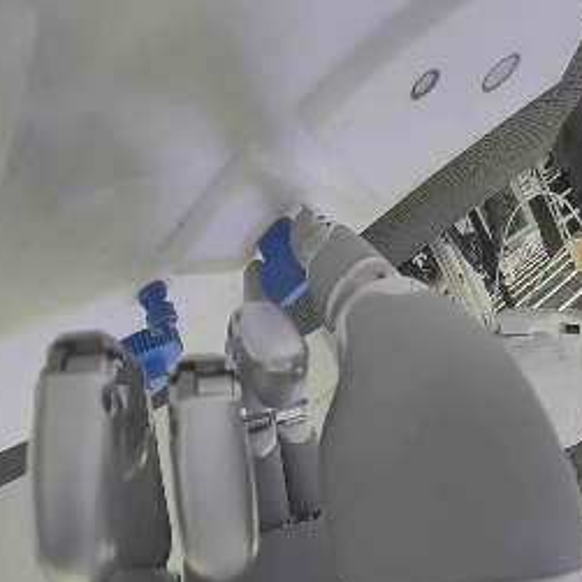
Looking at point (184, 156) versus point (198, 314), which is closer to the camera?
point (184, 156)

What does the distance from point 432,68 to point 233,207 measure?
83 millimetres

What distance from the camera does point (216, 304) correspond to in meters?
0.201

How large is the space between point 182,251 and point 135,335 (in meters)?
0.062

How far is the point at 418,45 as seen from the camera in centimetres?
8.2

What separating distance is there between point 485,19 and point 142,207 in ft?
0.395

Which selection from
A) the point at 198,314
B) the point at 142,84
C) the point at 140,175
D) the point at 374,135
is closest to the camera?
the point at 142,84

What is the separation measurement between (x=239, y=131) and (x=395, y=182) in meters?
0.122

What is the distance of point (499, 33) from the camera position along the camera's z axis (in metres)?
0.087

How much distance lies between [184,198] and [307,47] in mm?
53

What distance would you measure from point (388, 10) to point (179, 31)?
0.053 meters

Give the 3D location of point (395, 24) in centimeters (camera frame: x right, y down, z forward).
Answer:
(2.7, -6.2, 7.6)

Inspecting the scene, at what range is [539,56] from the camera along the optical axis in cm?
11.4

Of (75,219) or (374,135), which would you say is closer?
(75,219)

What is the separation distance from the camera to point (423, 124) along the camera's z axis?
0.131 meters

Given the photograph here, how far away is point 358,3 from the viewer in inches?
2.60

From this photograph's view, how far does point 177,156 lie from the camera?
0.274 ft

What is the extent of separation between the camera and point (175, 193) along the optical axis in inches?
3.75

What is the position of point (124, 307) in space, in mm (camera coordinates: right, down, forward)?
(-74, 4, 131)

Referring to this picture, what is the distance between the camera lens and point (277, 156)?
10.7 cm

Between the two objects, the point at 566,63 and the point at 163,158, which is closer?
the point at 163,158

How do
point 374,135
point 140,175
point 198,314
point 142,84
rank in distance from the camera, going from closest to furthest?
point 142,84 < point 140,175 < point 374,135 < point 198,314

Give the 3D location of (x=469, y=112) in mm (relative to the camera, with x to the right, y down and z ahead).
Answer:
(90, -78, 139)
